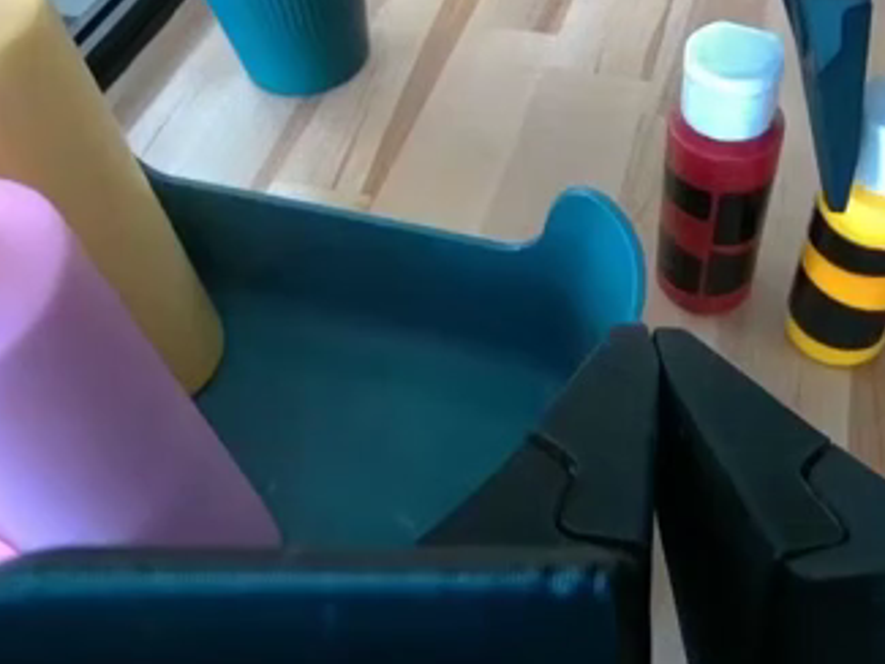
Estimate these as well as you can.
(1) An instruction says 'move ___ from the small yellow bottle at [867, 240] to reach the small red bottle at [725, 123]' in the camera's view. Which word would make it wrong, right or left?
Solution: right
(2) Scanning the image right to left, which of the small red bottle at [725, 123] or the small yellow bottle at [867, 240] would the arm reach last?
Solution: the small red bottle
